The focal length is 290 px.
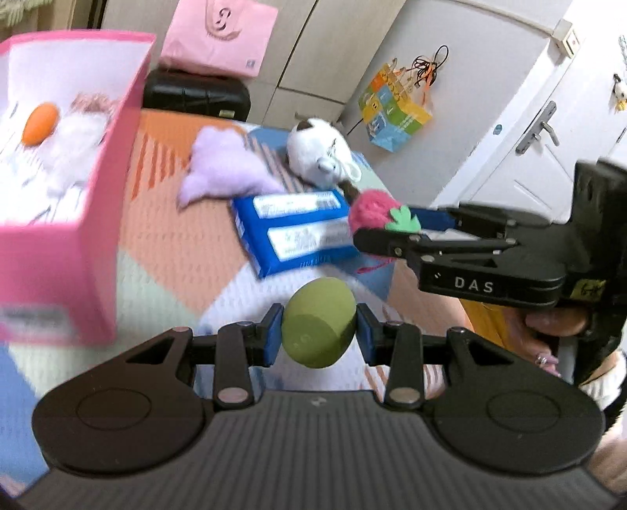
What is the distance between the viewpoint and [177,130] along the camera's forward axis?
1.006 feet

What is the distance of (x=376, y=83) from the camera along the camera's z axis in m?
0.909

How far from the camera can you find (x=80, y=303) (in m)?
0.093

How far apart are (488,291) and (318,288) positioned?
0.279ft

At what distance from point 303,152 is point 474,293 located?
23.4 centimetres

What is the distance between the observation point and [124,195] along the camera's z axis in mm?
213

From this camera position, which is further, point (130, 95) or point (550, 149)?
point (550, 149)

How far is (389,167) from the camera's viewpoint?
987mm

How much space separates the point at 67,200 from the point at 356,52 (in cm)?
115.8

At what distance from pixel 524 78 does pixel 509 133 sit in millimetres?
179

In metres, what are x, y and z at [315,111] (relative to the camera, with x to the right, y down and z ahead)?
(-0.007, -0.563, 1.172)

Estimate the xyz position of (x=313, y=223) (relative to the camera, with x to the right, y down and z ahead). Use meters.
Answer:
(-0.003, -0.018, 0.266)

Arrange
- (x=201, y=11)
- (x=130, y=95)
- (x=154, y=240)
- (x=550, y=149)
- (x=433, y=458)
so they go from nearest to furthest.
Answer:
1. (x=433, y=458)
2. (x=130, y=95)
3. (x=154, y=240)
4. (x=201, y=11)
5. (x=550, y=149)

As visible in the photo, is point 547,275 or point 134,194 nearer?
point 547,275

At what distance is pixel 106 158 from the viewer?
0.328 ft

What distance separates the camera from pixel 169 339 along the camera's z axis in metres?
0.086

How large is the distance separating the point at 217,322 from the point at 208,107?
0.755 metres

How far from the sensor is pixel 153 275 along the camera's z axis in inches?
7.20

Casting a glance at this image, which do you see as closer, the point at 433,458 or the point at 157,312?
the point at 433,458

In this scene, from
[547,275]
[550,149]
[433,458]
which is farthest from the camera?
[550,149]

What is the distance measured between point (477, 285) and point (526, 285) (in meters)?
0.026

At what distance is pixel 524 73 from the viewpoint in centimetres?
53.0

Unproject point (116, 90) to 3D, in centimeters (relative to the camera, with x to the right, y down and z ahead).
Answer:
(-22.5, -17.0, 23.9)
